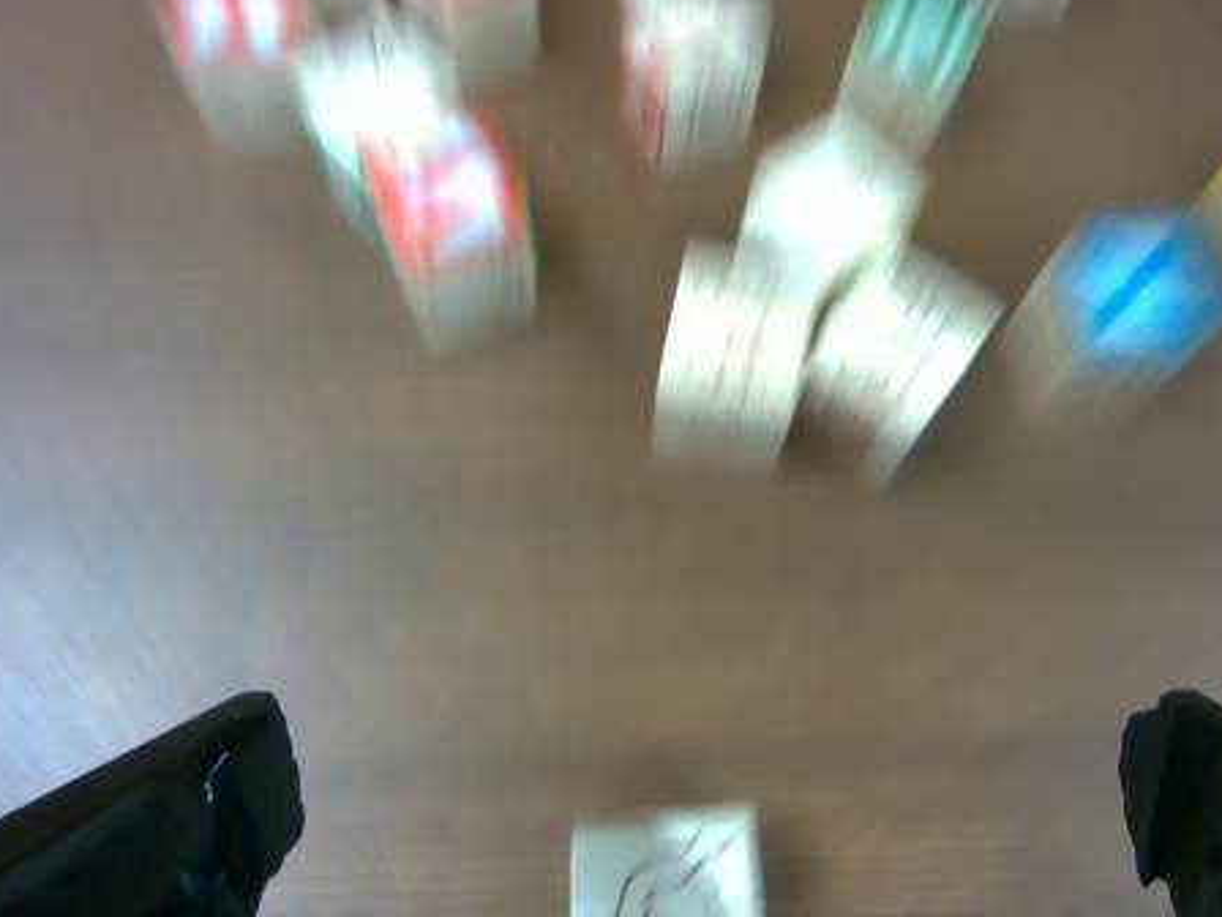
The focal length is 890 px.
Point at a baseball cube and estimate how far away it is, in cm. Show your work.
Location: (440, 178)
Edge pixels: (431, 138), (489, 337)
Span in the image = sqrt((489 - 431)^2 + (337 - 138)^2) = 207 px
Real span: about 4.7 cm
Distance = focal length * real span / span in the image = 890 * 4.7 / 207 = 20.2 cm
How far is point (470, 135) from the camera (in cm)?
20.6
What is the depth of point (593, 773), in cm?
17.4
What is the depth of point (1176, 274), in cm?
20.1
